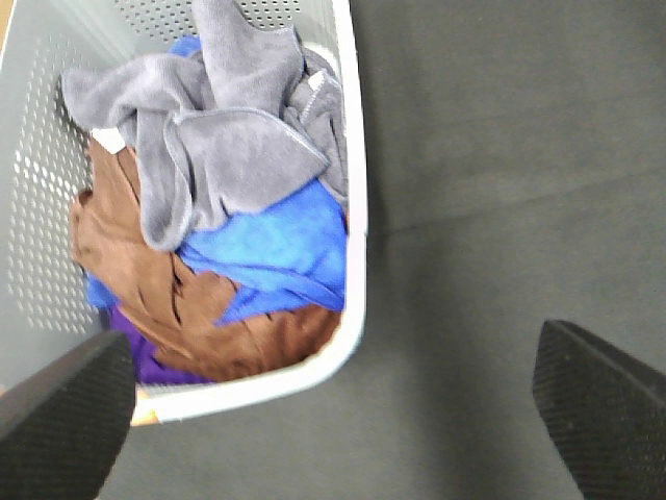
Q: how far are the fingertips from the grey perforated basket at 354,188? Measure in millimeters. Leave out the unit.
215
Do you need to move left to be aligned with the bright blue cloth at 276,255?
Yes
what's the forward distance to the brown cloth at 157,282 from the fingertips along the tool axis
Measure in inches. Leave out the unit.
11.6
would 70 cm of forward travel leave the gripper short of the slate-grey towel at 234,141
No
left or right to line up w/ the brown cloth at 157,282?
left
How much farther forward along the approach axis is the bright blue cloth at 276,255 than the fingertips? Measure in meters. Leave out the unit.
0.283
